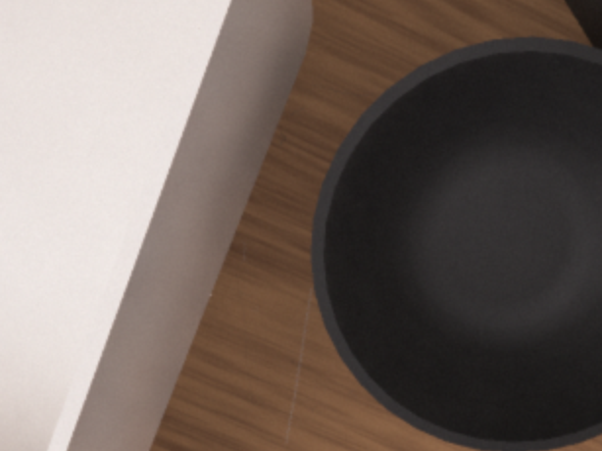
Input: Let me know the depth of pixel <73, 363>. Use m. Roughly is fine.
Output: 0.18 m.
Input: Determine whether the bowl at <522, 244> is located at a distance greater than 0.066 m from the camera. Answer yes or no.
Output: Yes.
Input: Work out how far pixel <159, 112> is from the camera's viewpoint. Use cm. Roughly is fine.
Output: 16 cm.
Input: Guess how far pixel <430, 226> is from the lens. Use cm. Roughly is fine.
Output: 15 cm.
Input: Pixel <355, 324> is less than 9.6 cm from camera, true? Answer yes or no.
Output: No.
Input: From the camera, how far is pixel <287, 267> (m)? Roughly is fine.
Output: 0.17 m.
